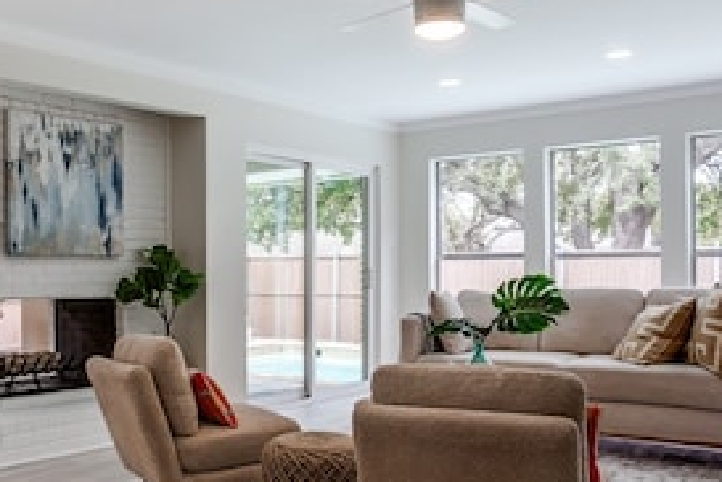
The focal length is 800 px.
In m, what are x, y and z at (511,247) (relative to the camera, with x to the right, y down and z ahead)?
(1.33, 0.07, 7.67)

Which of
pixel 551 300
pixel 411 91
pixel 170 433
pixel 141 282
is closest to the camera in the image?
pixel 170 433

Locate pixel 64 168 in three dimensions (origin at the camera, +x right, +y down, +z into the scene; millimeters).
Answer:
(-2026, -495, 5234)

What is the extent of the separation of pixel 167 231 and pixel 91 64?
1.51m

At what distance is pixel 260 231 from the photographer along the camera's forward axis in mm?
6750

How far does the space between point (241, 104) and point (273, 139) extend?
439 mm

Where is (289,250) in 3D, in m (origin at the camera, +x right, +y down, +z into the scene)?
(-0.65, 0.08, 6.96)

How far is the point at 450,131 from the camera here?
7.97 m

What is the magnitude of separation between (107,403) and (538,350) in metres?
3.66

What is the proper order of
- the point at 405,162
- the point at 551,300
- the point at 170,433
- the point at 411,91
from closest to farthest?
the point at 170,433 < the point at 551,300 < the point at 411,91 < the point at 405,162

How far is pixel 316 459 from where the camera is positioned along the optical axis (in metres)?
3.03

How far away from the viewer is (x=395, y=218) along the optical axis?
8.16 metres

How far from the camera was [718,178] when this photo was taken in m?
6.79

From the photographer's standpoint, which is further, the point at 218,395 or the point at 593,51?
the point at 593,51

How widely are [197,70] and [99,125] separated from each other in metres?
0.81

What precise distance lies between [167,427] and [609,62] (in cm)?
416

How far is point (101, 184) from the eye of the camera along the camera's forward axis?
548 centimetres

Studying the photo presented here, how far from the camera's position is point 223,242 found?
602 centimetres

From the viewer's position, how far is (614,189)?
719 cm

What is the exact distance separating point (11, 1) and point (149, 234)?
223 cm

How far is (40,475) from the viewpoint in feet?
14.1

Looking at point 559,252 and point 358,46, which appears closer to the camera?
point 358,46
